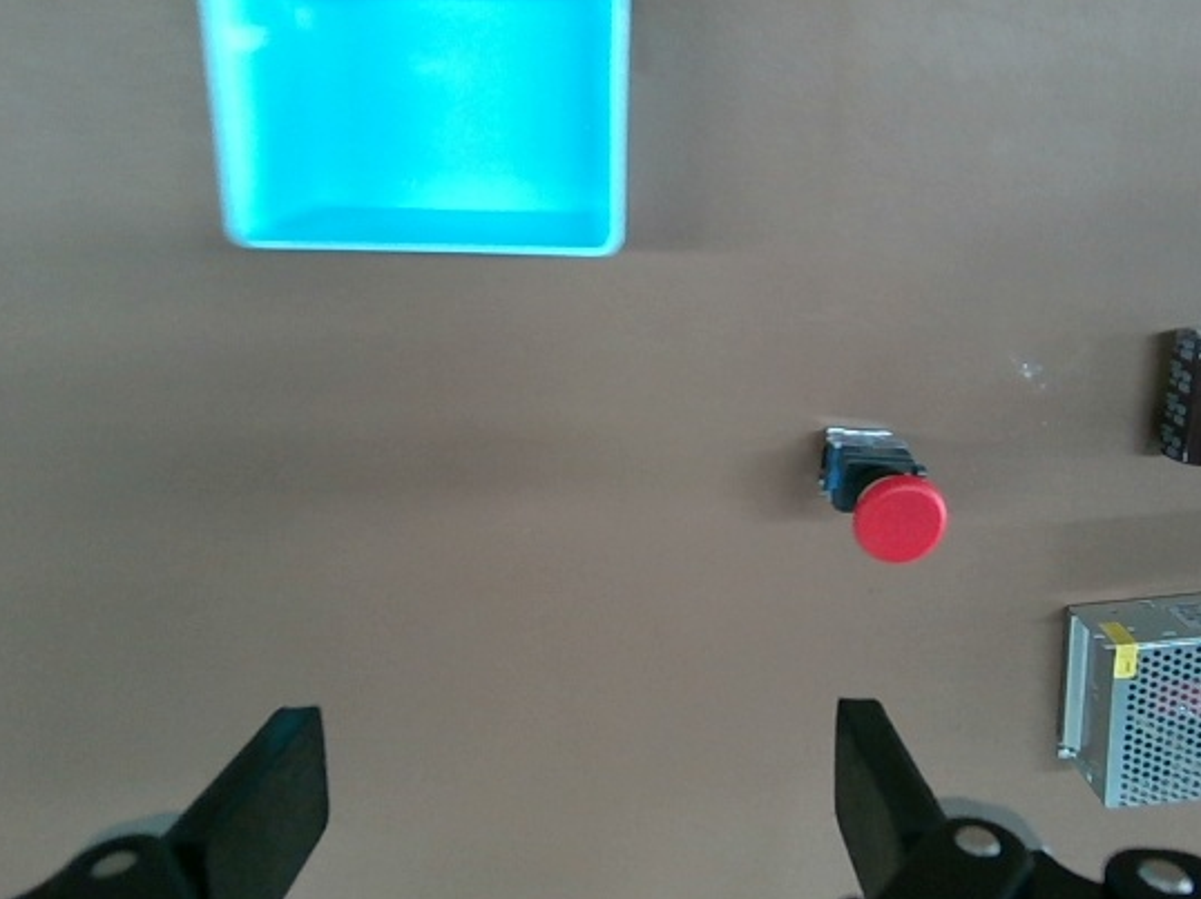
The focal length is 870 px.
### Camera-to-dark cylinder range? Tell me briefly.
Somewhere near 39.8 cm.

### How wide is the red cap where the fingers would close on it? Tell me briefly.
roughly 3.7 cm

